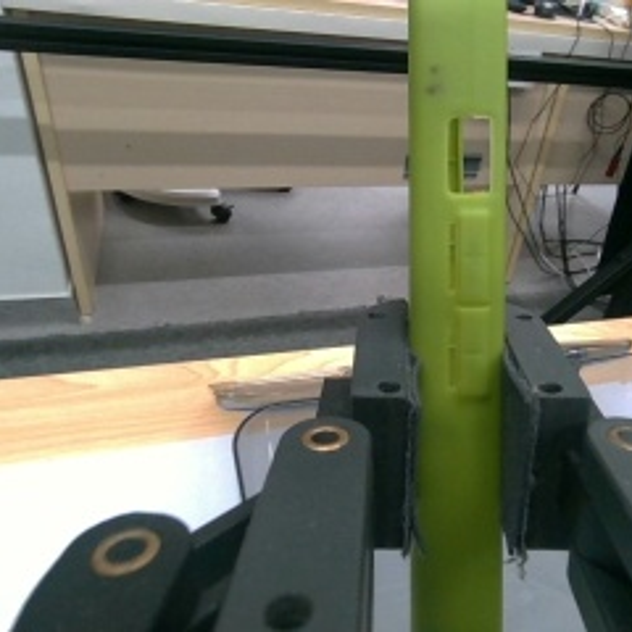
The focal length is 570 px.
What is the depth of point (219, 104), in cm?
122.8
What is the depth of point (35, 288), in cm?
132.8
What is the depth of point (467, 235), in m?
0.09
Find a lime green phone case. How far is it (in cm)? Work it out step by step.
Pixel: (459, 343)
Edge pixels: (409, 316), (504, 316)
Size in pixels = 504 − 409 = 95 px
Actual size ≈ 1.5 cm
Depth = focal length × actual size / size in pixels = 570 × 1.5 / 95 = 9.0 cm
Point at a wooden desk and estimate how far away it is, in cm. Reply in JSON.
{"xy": [225, 119], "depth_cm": 125.4}
